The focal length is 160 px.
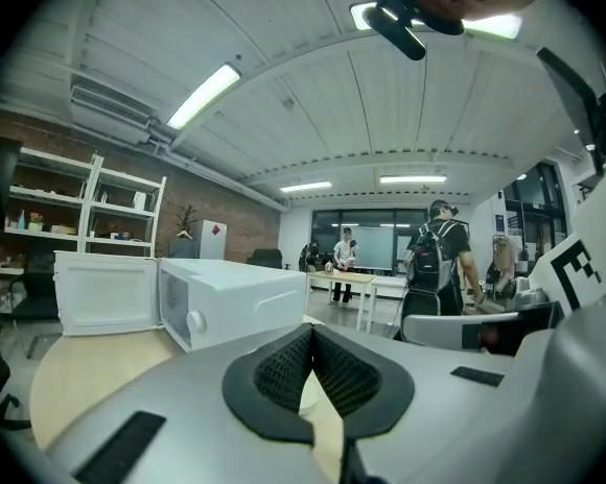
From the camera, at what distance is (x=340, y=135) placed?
2.143m

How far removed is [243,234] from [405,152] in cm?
408.1

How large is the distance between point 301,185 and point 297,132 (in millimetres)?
1225

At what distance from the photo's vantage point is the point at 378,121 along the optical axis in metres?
1.727

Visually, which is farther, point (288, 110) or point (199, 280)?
point (288, 110)

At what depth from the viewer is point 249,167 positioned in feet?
10.956

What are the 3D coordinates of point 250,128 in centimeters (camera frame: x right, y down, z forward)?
(-83.1, -176.5, 212.8)

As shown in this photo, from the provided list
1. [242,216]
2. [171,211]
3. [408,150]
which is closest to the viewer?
[408,150]

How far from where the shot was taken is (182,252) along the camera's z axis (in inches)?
87.42

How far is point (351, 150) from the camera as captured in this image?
2.481 metres

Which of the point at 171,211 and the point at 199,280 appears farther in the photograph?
the point at 171,211

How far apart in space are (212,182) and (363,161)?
10.439 feet

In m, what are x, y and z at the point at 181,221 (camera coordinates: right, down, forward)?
(-2.376, -0.417, 2.686)

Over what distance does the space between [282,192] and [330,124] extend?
9.777ft

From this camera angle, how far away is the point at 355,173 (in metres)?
3.297

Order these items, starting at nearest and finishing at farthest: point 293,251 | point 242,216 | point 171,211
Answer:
point 171,211 → point 242,216 → point 293,251

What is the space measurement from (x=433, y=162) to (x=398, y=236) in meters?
2.496

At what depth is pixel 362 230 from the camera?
4.624 meters

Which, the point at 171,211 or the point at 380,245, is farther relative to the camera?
the point at 380,245

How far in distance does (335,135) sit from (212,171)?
238.7 cm

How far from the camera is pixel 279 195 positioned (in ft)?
16.489

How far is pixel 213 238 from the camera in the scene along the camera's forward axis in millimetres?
2717

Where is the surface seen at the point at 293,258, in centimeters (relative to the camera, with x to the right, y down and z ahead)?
(-33.6, 54.4, 528.4)
